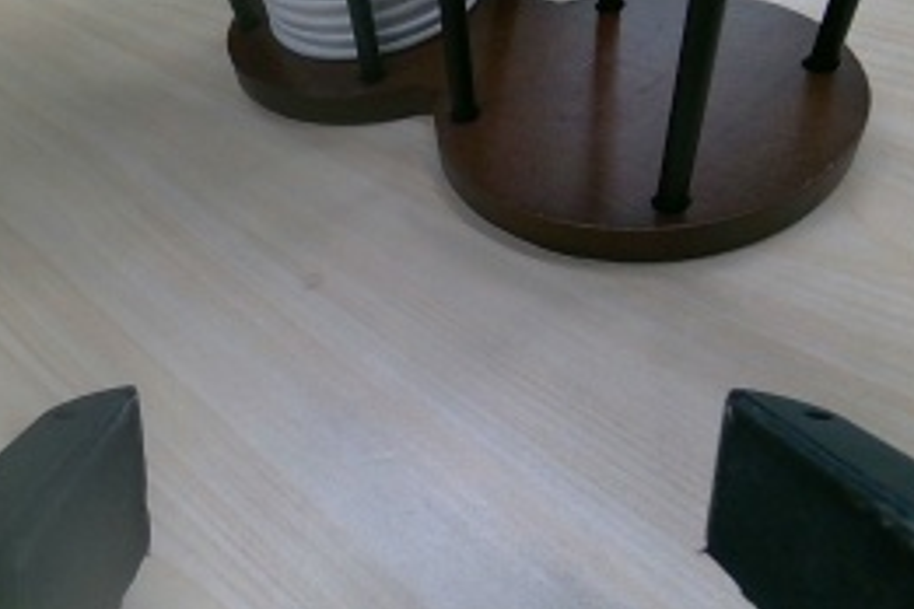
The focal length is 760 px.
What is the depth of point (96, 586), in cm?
8.4
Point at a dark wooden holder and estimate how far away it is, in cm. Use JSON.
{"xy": [555, 159], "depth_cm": 19.3}
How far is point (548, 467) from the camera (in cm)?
15.2
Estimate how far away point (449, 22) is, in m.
0.188
